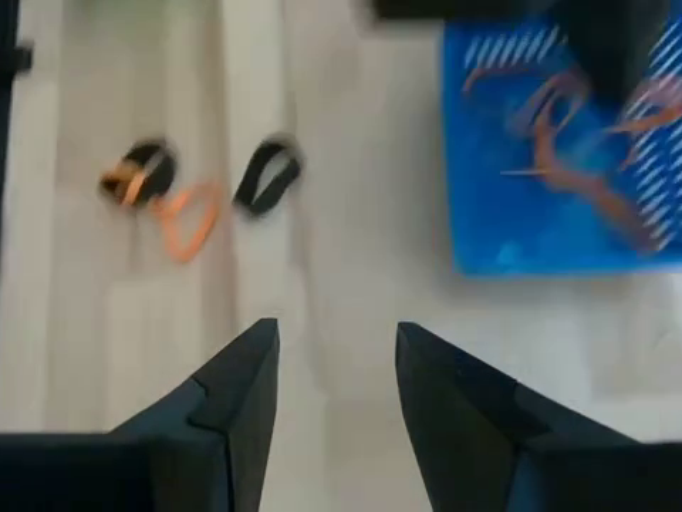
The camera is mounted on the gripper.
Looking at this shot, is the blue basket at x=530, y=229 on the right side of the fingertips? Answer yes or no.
yes
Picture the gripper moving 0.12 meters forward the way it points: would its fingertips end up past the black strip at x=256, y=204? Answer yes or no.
no
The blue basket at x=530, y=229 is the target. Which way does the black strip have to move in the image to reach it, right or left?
right
